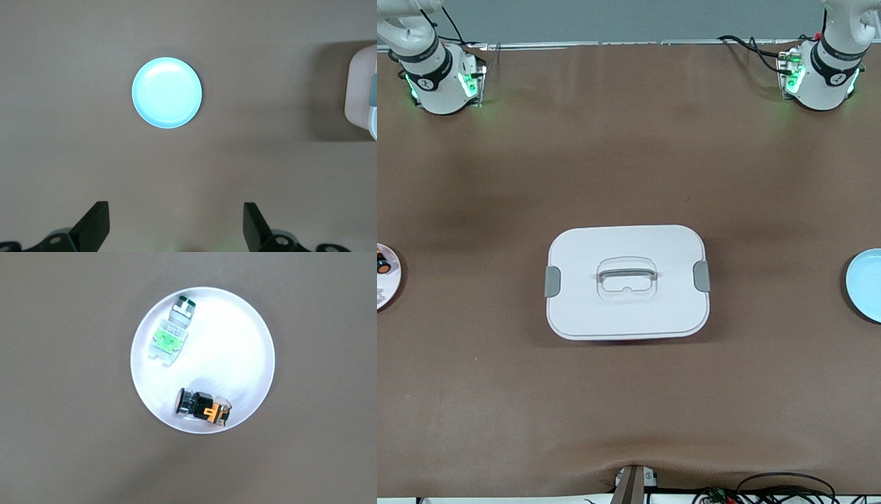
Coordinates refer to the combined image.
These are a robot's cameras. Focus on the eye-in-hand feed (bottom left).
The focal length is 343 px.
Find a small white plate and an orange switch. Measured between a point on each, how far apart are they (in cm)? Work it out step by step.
Small white plate: at (234, 344), depth ≈ 44.5 cm
Orange switch: at (203, 406), depth ≈ 43.1 cm
Offset across the image ≈ 9.1 cm
Depth offset = 44.5 - 43.1 = 1.4 cm
Straight-line distance = sqrt(offset across the image^2 + depth offset^2) = sqrt(9.1^2 + 1.4^2) = 9.2 cm
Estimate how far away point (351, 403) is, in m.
0.472
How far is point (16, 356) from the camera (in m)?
0.444
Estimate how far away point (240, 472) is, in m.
0.488
